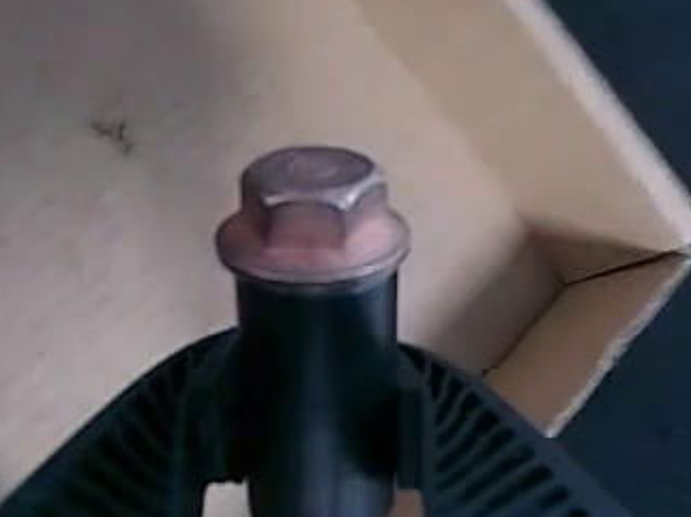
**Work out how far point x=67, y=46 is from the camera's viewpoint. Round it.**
~20 cm

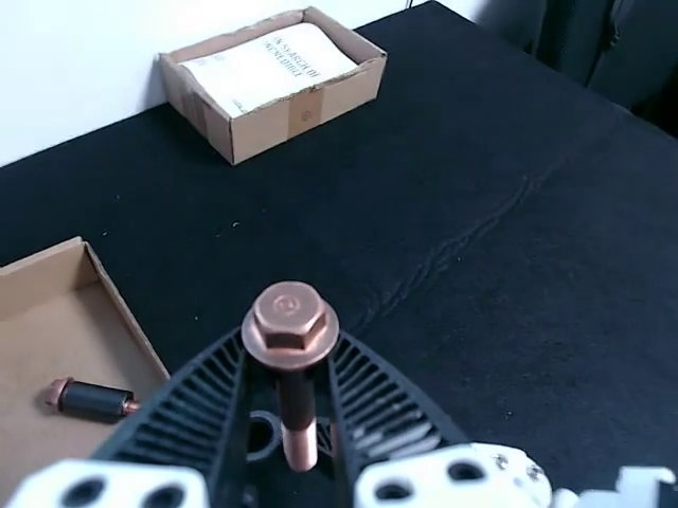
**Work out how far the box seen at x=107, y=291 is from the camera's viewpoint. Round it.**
~38 cm

